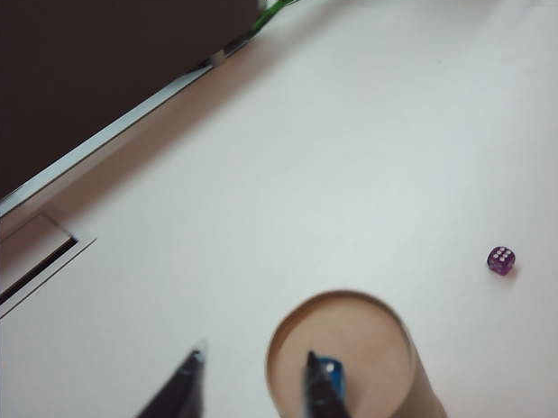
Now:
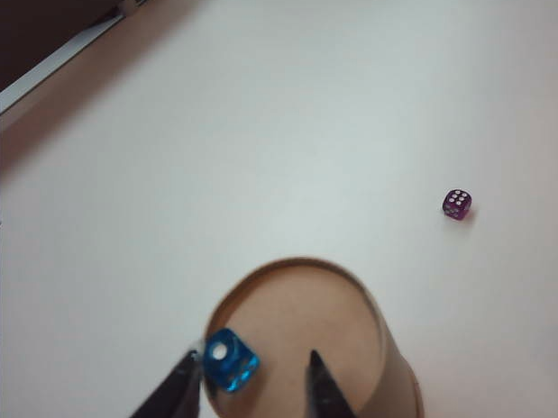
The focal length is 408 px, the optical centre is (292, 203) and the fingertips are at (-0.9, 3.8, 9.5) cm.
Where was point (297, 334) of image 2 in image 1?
[342, 354]
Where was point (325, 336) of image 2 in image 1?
[365, 357]
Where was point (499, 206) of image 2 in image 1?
[543, 266]
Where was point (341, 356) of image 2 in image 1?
[376, 374]
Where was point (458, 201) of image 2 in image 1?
[502, 257]
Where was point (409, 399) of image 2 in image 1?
out of view
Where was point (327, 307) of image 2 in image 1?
[368, 334]
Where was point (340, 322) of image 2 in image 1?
[378, 346]
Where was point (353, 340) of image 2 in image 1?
[388, 363]
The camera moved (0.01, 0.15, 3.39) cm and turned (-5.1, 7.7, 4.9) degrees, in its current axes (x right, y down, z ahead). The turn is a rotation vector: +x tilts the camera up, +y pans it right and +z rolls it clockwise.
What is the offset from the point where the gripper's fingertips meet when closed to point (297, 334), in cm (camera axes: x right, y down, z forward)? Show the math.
Same point in image 1: (342, 354)
Lens distortion: small, but the parallax is too slight for a reliable depth
Depth ≈ 11.6 cm
Right of the camera = (x − centre x) × depth ÷ focal length = (297 − 292) × 11.6 ÷ 408 = 0.1 cm
Down from the camera = (y − centre y) × depth ÷ focal length = (334 − 203) × 11.6 ÷ 408 = 3.7 cm
Offset = (right, down, depth) − fingertips = (0.1, 3.7, 11.6) − (-0.9, 3.8, 9.5) = (1.0, -0.1, 2.1) cm
Between the fingers? no
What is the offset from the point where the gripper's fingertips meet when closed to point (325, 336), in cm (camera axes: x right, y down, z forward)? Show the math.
Same point in image 1: (365, 357)
Lens distortion: small
Corrected for the turn = (365, 357) rotated by (5.1, -7.7, -4.9) degrees = (319, 310)
Parallax in y = 310 − 336 = -26 px
Pixels from centre = 310 − 203 = 107 px
Depth = (focal length × move down − pixels from centre × move ahead) ÷ parallax = (408 × 0.15 − 107 × 3.39) ÷ (-26) = (61.2 − 362.73) ÷ (-26) = -301.53 ÷ (-26) = 11.6 cm
Right of the camera = (x − centre x) × depth ÷ focal length = (325 − 292) × 11.6 ÷ 408 = 0.9 cm
Down from the camera = (y − centre y) × depth ÷ focal length = (336 − 203) × 11.6 ÷ 408 = 3.8 cm
Offset = (right, down, depth) − fingertips = (0.9, 3.8, 11.6) − (-0.9, 3.8, 9.5) = (1.8, 0.0, 2.1) cm
Between the fingers? no
